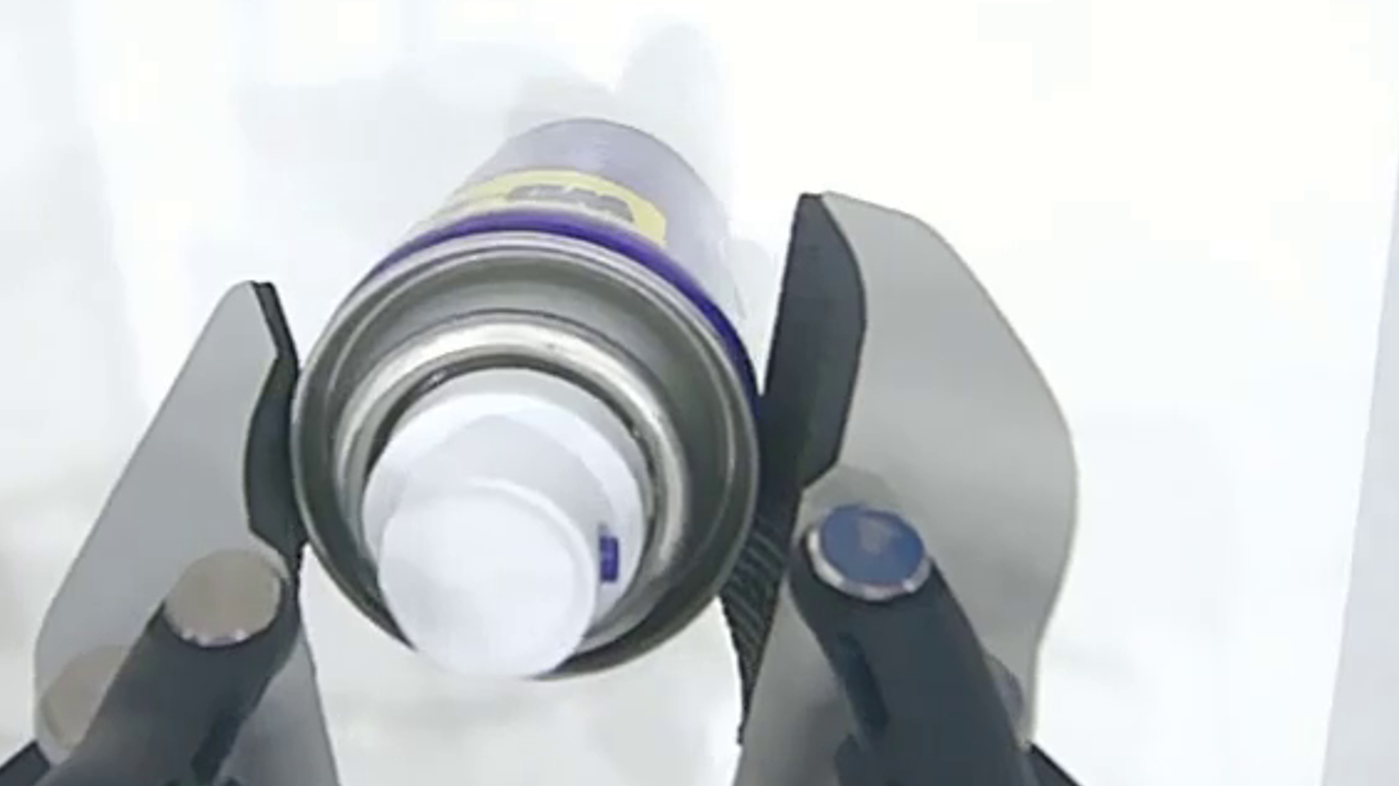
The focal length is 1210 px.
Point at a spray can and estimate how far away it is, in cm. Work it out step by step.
Position in the image: (532, 400)
Edge pixels: (297, 421), (751, 380)
Size in the image = sqrt((751 - 297)**2 + (421 - 380)**2) = 456 px
True size ~ 3.8 cm
Distance = focal length * true size / size in the image = 1210 * 3.8 / 456 = 10.1 cm
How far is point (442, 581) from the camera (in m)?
0.087
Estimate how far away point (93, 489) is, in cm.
21.9
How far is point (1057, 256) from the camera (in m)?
0.204
